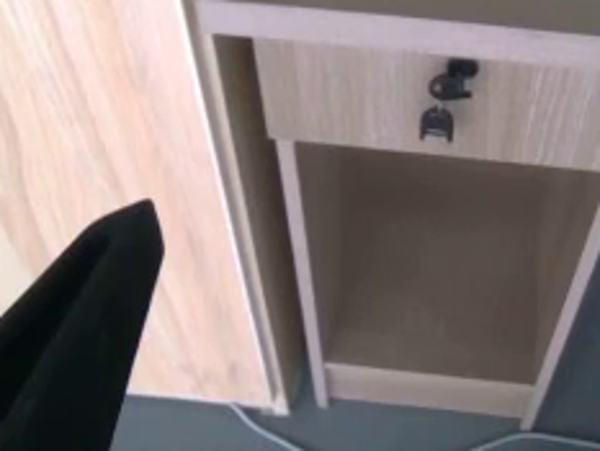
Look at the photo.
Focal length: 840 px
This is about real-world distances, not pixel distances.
I'm wondering how far the point at (235, 341) is from the point at (269, 191). No need to be exact.
Answer: 17 centimetres
Work out how far the point at (269, 191) is from the camera's viewpoint. No need to be exact.
Answer: 67 centimetres
Depth estimate for the point at (534, 158), please. No need to be exact.
Answer: 54 centimetres
